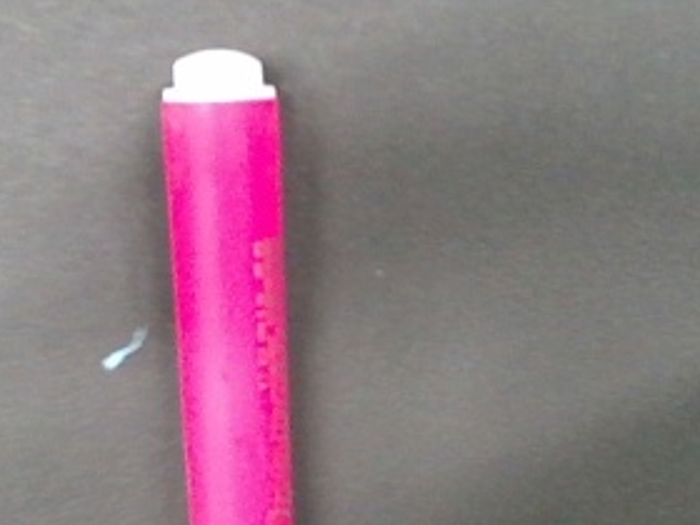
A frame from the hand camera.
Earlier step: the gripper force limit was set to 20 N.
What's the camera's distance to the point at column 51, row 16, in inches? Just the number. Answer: 5.6
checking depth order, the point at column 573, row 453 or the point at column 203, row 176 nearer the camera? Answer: point at column 203, row 176
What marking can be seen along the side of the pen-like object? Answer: There is a line of blurry, faded printing running lengthwise along its right side.
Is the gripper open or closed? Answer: Can't tell, gripper not visible
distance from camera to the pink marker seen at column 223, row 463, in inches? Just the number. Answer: 5.3
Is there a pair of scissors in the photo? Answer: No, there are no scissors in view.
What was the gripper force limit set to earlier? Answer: The gripper force limit was set to 20 N.
